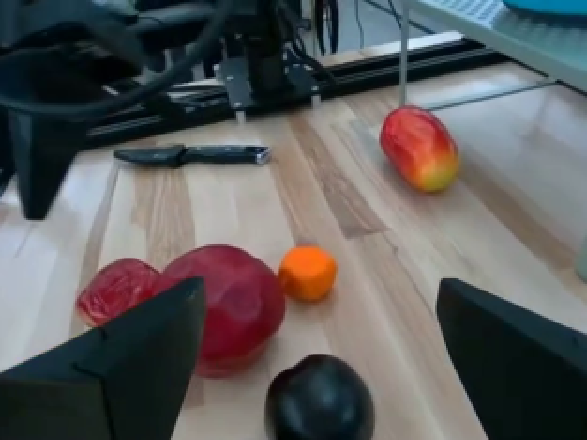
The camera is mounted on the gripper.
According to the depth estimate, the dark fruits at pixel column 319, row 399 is 199 mm from the camera.
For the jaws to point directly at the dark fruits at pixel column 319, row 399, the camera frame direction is down.
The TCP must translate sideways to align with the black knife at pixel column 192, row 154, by 123 mm left.
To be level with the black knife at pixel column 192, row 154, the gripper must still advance 382 mm.
